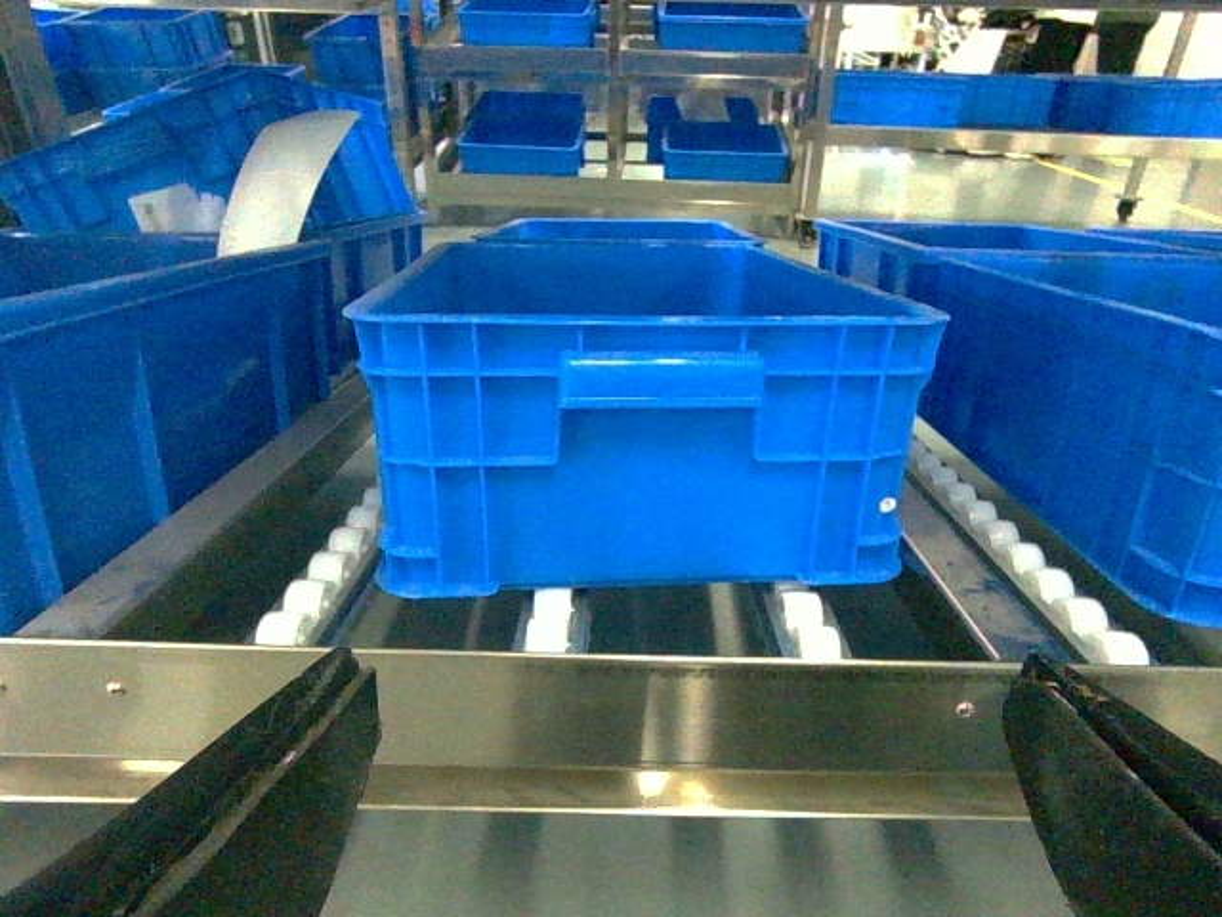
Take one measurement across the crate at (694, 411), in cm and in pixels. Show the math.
Real size ≈ 28.7 cm
Edge pixels: (374, 422), (912, 405)
Size in pixels = sqrt((912 - 374)^2 + (422 - 405)^2) = 538 px
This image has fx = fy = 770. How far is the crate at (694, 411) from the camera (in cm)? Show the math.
Distance = focal length * real size / size in pixels = 770 * 28.7 / 538 = 41.1 cm
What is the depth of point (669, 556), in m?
0.442
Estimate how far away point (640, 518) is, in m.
0.429
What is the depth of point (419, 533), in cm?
41.9
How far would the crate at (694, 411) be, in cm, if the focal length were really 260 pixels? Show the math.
Distance = focal length * real size / size in pixels = 260 * 28.7 / 538 = 13.9 cm
